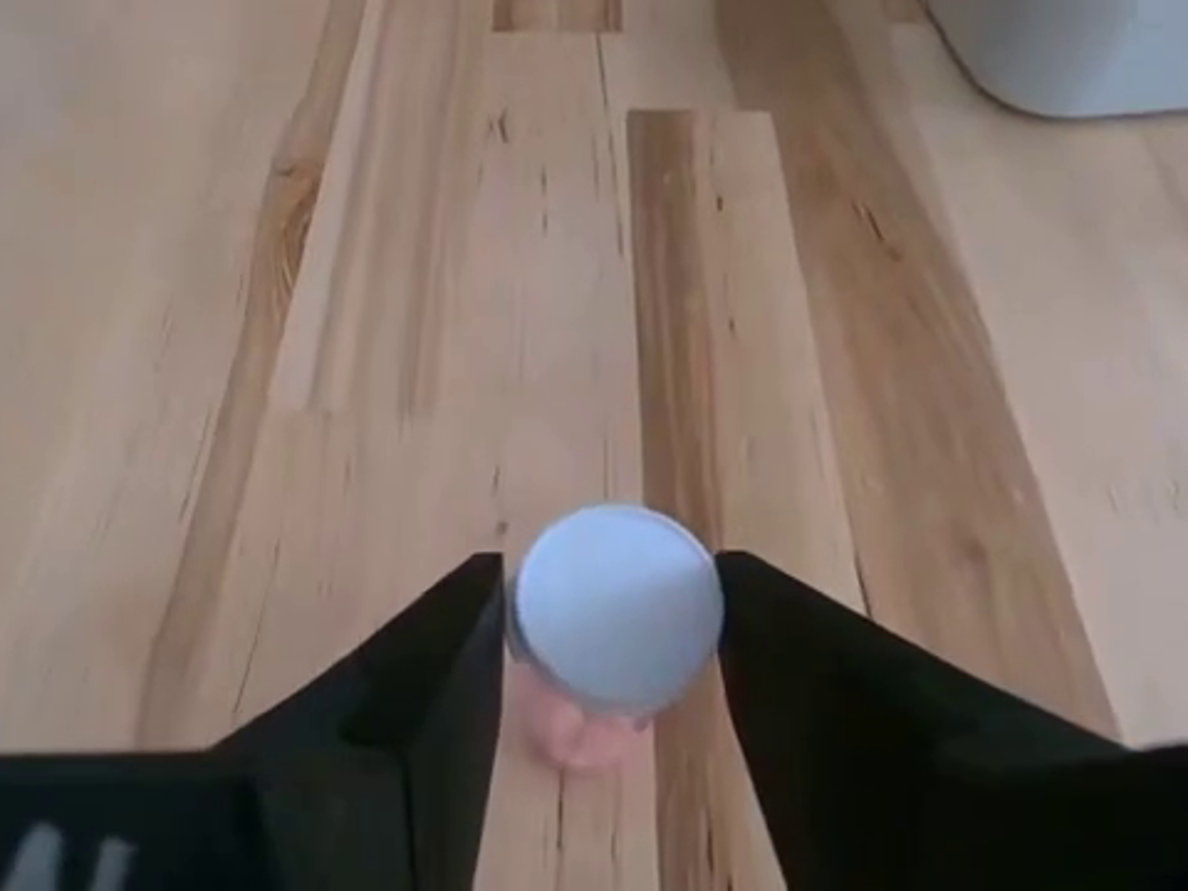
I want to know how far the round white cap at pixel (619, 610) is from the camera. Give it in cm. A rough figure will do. 10 cm
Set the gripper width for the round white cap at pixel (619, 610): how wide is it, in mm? 25 mm
